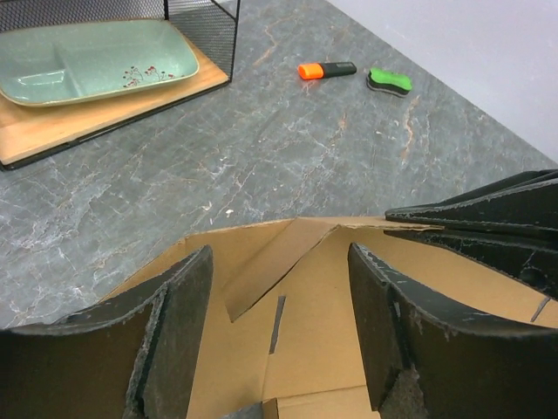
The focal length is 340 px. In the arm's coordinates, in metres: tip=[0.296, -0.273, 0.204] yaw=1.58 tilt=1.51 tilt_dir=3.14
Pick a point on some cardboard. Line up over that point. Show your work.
Cardboard: pixel (289, 259)
Where the gripper would land: (272, 275)
Error right in the picture ~ 0.007 m
Error up in the picture ~ 0.003 m
Picture right, in the arm's axes = (cos(yaw), sin(yaw)) = (cos(1.58), sin(1.58)) = (-0.009, 1.000)
Picture up, in the arm's axes = (-sin(yaw), cos(yaw)) = (-1.000, -0.009)
Move = error right * picture right + error up * picture up = 0.007 * (-0.009, 1.000) + 0.003 * (-1.000, -0.009) = (-0.003, 0.007) m
New position = tip + move = (0.296, -0.273) + (-0.003, 0.007) = (0.293, -0.266) m
Length of the move = sqrt((-0.003)**2 + 0.007**2) = 0.008 m
Lined up to begin with (within 0.02 m)? 0.008 < 0.02, so yes
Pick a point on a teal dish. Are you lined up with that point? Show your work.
Teal dish: pixel (63, 65)
Where the gripper would land: (272, 275)
Error right in the picture ~ -0.236 m
Error up in the picture ~ 0.301 m
Picture right, in the arm's axes = (cos(yaw), sin(yaw)) = (cos(1.58), sin(1.58)) = (-0.009, 1.000)
Picture up, in the arm's axes = (-sin(yaw), cos(yaw)) = (-1.000, -0.009)
Move = error right * picture right + error up * picture up = -0.236 * (-0.009, 1.000) + 0.301 * (-1.000, -0.009) = (-0.299, -0.239) m
New position = tip + move = (0.296, -0.273) + (-0.299, -0.239) = (-0.003, -0.512) m
Length of the move = sqrt((-0.299)**2 + (-0.239)**2) = 0.383 m
Lined up (within 0.02 m)? 0.383 >= 0.02, so no
